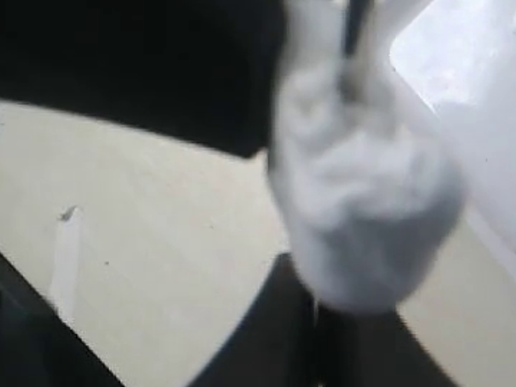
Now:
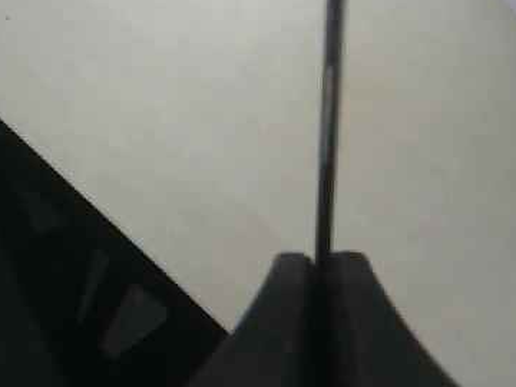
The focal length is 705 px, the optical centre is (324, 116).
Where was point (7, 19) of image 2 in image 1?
[107, 263]
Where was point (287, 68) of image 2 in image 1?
hidden
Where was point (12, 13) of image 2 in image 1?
[111, 259]
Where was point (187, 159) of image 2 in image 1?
out of view
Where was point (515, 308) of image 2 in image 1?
out of view
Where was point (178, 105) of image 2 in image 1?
hidden
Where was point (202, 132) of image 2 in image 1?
hidden
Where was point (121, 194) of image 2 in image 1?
out of view
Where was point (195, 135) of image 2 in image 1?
hidden
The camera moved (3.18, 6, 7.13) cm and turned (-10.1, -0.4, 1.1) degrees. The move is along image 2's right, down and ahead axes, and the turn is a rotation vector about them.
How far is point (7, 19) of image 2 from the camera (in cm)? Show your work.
Same point in image 1: (107, 263)
Lens distortion: small
Corrected for the turn = (107, 263) rotated by (10.1, 0.4, -1.1) degrees = (119, 140)
Parallax in y = 140 - 19 = 121 px
Pixels from centre = 140 - 116 = 24 px
Depth = (focal length * move down - pixels from centre * move ahead) / parallax = (705 * 6 - 24 * 7.13) / 121 = (4230 - 171.12) / 121 = 4058.88 / 121 = 33.5 cm
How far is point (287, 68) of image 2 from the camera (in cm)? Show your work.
Same point in image 1: hidden, so can't triangulate
Estimated depth ~ 26.3 cm
